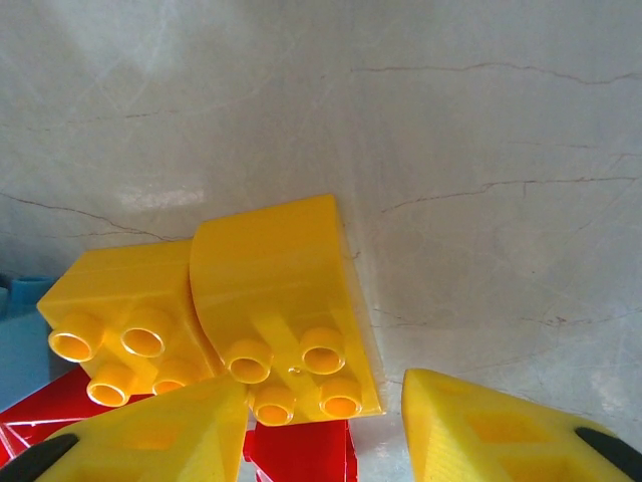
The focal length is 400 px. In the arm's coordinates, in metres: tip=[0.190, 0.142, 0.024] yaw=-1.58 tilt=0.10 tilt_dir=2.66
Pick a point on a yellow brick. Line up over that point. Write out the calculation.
Yellow brick: at (282, 311)
Going straight down, the gripper lands at: (322, 391)
Offset right in the picture ≈ -0.007 m
Offset up in the picture ≈ 0.027 m
Picture right, in the arm's axes = (cos(yaw), sin(yaw)) = (cos(-1.58), sin(-1.58)) = (-0.009, -1.000)
Picture up, in the arm's axes = (-sin(yaw), cos(yaw)) = (1.000, -0.009)
Move = offset right · picture right + offset up · picture up = -0.007 · (-0.009, -1.000) + 0.027 · (1.000, -0.009) = (0.027, 0.007) m
Target = tip + move = (0.190, 0.142) + (0.027, 0.007) = (0.217, 0.149) m
Distance to move = √(0.027² + 0.007²) = 0.028 m
Lined up before moving (within 0.02 m)? 0.028 ≥ 0.02, so no
